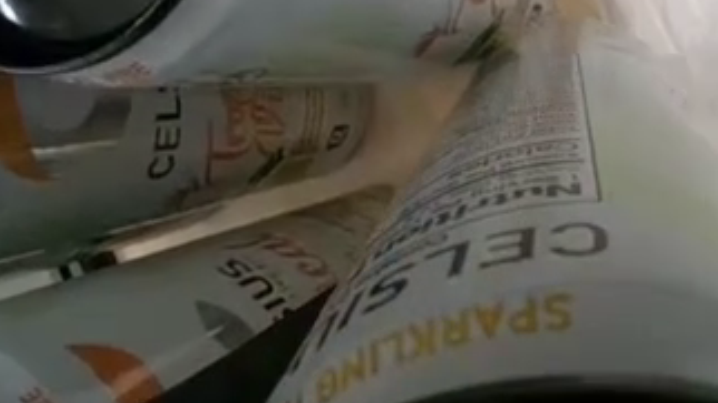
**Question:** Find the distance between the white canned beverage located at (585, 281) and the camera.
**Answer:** The white canned beverage located at (585, 281) sits about 5.8 cm away.

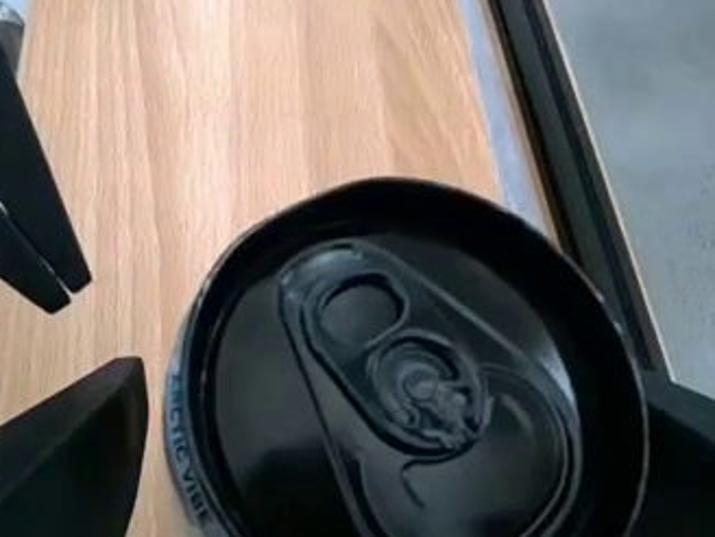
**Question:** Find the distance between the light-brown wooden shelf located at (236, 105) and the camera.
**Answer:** The light-brown wooden shelf located at (236, 105) sits about 28.8 cm away.

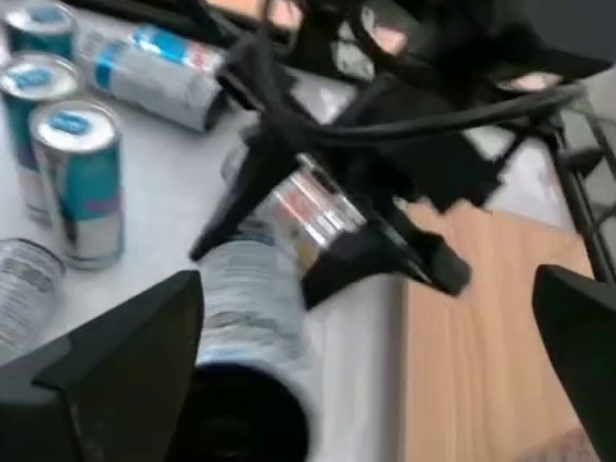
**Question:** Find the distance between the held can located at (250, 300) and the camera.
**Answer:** The held can located at (250, 300) sits about 19.1 cm away.

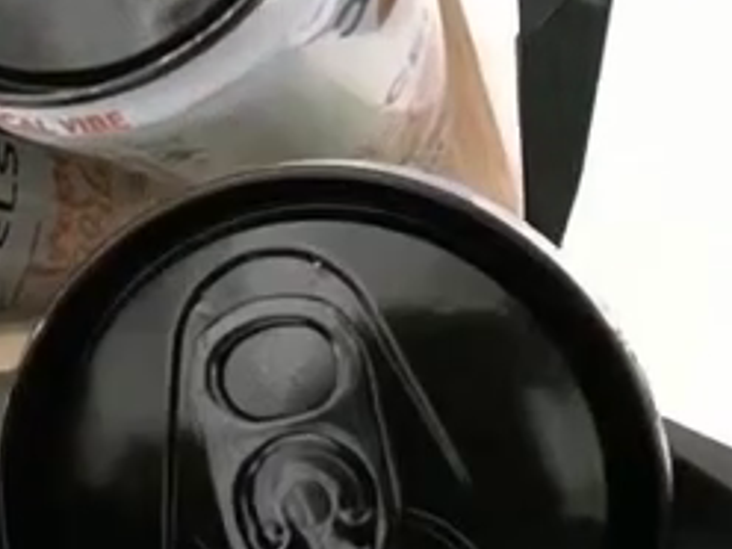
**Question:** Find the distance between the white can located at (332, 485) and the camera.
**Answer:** The white can located at (332, 485) sits about 8.3 cm away.

